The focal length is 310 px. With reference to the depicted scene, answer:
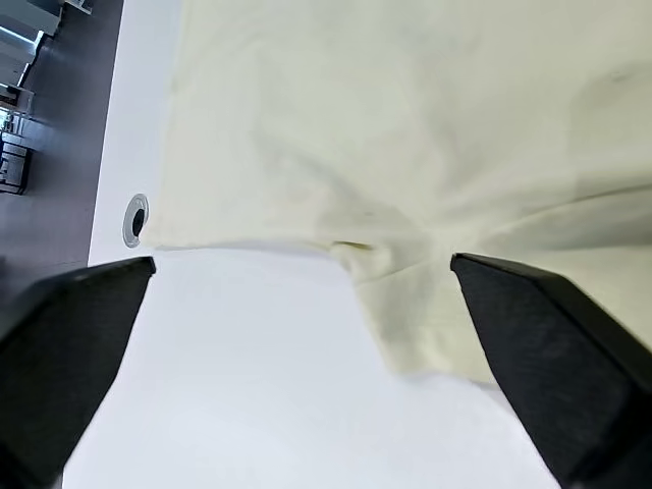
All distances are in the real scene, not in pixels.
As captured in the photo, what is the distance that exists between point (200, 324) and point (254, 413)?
0.096 metres

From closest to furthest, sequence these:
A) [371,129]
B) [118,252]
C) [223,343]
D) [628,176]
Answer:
[628,176] → [371,129] → [223,343] → [118,252]

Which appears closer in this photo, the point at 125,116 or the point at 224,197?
the point at 224,197

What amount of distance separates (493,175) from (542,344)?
90 mm

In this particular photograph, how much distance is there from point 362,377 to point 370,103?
0.500 ft

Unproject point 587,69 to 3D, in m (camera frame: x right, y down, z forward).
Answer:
(0.099, -0.071, 0.115)

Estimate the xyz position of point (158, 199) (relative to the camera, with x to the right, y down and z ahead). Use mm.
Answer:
(-193, -69, 357)

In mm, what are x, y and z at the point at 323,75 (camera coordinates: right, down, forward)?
(-1, -124, 209)

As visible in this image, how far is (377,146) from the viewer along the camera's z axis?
171 millimetres

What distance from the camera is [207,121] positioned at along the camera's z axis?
12.17 inches

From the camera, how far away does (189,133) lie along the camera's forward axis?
329 millimetres

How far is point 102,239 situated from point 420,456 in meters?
0.478

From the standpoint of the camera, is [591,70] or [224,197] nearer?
[591,70]

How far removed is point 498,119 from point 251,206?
173mm

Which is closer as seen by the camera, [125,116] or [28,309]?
[28,309]

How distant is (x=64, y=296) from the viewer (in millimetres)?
63

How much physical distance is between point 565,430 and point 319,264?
0.143 metres

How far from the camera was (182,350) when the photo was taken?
277mm

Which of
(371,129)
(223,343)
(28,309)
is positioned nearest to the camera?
(28,309)

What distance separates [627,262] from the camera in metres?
0.103

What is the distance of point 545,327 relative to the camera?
0.199 ft

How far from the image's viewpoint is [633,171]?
10.2 cm

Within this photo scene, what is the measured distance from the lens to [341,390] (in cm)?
16.5
